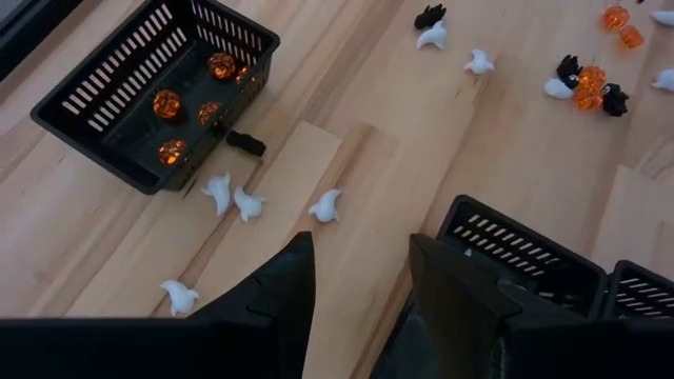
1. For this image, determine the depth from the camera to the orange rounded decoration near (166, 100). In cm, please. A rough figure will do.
It's about 29 cm away.
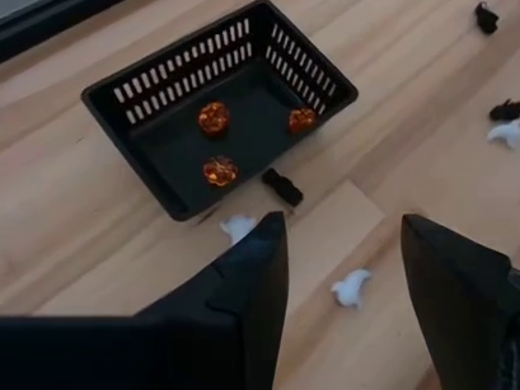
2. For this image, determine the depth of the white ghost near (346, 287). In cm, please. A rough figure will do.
It's about 29 cm away.
